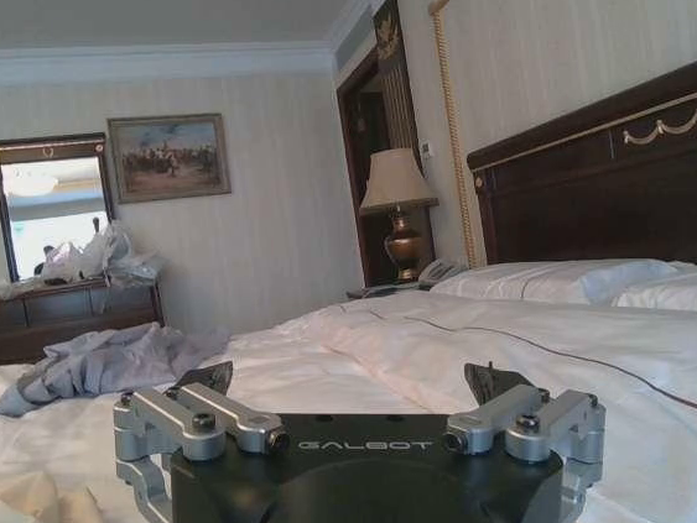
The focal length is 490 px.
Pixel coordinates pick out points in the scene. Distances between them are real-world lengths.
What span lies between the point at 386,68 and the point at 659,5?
5.737 ft

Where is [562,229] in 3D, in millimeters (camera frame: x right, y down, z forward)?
(791, -119, 1830)

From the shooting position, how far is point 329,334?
4.179 feet

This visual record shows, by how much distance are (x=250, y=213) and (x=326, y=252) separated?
0.669m

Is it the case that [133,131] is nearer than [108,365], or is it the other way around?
[108,365]

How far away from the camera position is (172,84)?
3.500 m

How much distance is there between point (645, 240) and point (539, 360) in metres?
1.100

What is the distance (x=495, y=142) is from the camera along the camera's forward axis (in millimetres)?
2064

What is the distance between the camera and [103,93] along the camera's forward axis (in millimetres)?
3345

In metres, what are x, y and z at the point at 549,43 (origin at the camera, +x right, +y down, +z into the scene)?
(0.735, -0.801, 1.805)

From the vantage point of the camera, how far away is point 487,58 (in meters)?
2.145

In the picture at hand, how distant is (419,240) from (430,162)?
0.463m

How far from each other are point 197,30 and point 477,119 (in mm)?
2170

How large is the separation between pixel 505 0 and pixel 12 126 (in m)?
3.140

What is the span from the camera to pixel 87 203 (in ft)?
10.712

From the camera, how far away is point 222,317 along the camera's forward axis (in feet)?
11.776

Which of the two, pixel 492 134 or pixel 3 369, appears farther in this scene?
pixel 492 134

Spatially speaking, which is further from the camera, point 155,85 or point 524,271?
point 155,85

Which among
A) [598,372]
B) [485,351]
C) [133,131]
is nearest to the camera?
[598,372]

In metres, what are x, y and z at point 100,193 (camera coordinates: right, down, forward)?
(-1.731, -0.477, 3.297)

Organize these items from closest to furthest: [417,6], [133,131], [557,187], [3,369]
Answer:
1. [3,369]
2. [557,187]
3. [417,6]
4. [133,131]

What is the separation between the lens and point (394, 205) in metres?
2.586

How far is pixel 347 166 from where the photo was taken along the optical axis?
12.893ft
